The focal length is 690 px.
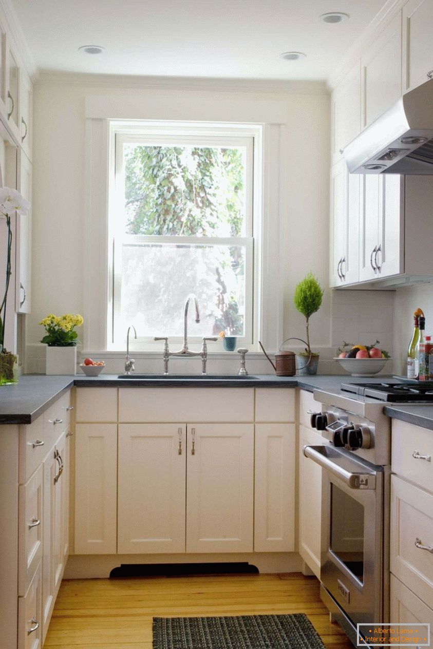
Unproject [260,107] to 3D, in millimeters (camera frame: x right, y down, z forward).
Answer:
(252, -1241, 3955)

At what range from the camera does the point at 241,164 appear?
4.12 meters

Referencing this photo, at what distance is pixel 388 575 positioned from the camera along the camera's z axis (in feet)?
7.12

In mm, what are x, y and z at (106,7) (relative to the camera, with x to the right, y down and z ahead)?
(-484, -1396, 3051)

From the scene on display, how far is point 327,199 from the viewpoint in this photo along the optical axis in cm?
401

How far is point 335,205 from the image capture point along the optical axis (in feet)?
12.7

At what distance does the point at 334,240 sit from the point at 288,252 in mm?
277

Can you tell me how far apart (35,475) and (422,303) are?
7.16ft

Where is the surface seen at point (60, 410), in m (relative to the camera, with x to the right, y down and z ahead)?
(-0.64, 0.35, 2.84)

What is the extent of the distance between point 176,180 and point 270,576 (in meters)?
2.24

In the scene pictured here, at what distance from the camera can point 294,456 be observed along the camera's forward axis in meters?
3.36

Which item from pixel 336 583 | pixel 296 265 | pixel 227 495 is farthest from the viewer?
pixel 296 265

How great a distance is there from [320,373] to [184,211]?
1231 millimetres

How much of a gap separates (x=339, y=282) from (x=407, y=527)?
6.29ft

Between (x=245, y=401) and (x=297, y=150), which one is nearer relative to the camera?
(x=245, y=401)

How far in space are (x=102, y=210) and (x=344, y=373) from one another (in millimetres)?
1648

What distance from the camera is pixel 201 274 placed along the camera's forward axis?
407cm

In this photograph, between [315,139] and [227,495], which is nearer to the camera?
[227,495]

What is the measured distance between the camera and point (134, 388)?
130 inches

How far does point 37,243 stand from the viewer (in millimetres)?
3869

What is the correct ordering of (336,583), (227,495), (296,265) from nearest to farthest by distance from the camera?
1. (336,583)
2. (227,495)
3. (296,265)

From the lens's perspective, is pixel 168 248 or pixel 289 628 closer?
pixel 289 628

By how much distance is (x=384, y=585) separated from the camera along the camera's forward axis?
85.4 inches
